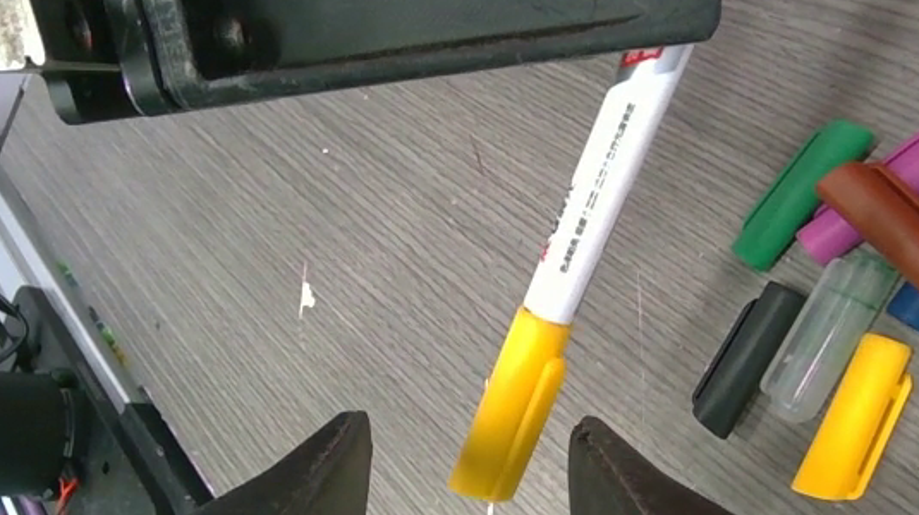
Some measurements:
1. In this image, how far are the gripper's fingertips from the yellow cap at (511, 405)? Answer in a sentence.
Distance is 17 mm.
